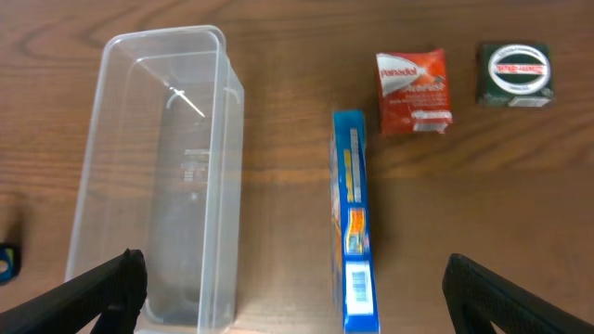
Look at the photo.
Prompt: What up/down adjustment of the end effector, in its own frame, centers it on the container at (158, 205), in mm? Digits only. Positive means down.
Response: +126

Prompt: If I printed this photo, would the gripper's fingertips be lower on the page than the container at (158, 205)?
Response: yes

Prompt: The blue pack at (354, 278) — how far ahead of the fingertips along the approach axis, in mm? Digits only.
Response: 93

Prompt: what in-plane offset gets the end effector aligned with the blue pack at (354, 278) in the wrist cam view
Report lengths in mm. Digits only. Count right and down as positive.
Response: +43, +94

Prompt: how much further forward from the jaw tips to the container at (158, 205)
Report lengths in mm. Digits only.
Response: 242

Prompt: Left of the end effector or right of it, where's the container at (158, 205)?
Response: left

